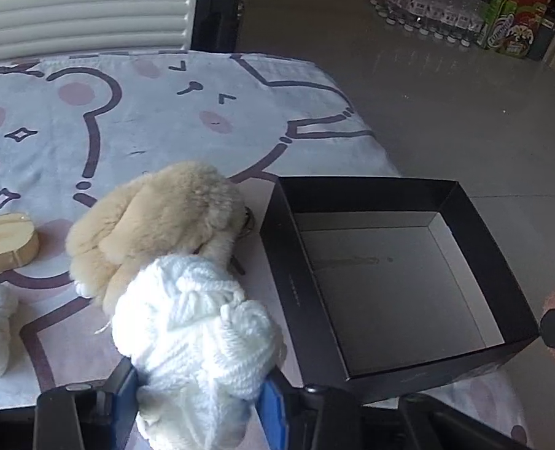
Q1. Find which of the surface at (223, 384) and the surface at (196, 238) lies farther from the camera. Return JSON.
A1. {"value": "surface at (196, 238)"}

Q2. camera to the surface at (543, 296) longer than camera to the surface at (33, 232)? Return JSON.
A2. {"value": true}

Q3. Which one's further back, the surface at (215, 67) or the surface at (129, 175)? Return JSON.
A3. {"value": "surface at (215, 67)"}

Q4. What is the true 3D distance from the surface at (129, 175) to the surface at (215, 67) (centimetres)? Return JSON.
A4. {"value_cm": 24.2}

Q5. Give me the depth of the surface at (307, 333). Report lengths in centimetres. Return JSON.
A5. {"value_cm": 32.5}

